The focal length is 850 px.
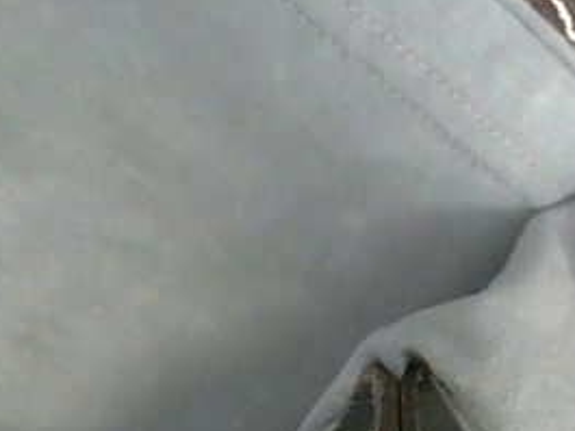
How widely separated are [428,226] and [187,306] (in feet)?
0.157

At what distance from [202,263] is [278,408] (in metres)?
0.035

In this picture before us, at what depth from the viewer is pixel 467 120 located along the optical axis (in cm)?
15.4

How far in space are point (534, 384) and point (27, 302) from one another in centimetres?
9.5

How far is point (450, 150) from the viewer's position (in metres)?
0.156

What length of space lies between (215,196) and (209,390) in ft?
0.132

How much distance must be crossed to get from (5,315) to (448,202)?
0.275ft

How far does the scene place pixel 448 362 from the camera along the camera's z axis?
5.92 inches

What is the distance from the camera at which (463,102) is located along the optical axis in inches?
6.00

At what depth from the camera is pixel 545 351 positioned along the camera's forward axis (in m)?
0.153

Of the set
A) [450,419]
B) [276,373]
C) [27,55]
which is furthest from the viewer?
[276,373]

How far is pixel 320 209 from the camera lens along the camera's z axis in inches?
6.25

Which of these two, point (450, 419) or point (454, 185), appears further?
point (454, 185)

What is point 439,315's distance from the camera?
0.501 feet

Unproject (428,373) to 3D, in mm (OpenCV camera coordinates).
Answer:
(24, 27, 141)

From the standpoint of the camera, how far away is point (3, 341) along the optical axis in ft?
0.537

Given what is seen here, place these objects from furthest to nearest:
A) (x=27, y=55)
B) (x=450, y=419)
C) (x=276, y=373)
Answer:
1. (x=276, y=373)
2. (x=27, y=55)
3. (x=450, y=419)

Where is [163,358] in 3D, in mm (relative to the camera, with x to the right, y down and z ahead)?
(-23, 28, 167)

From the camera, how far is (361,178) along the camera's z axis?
0.157m

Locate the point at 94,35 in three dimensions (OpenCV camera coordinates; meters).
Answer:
(-0.031, -0.029, 0.147)

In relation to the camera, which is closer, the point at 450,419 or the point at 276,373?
the point at 450,419

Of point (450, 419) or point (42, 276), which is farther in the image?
point (42, 276)

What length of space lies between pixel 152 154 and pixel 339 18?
0.131 ft
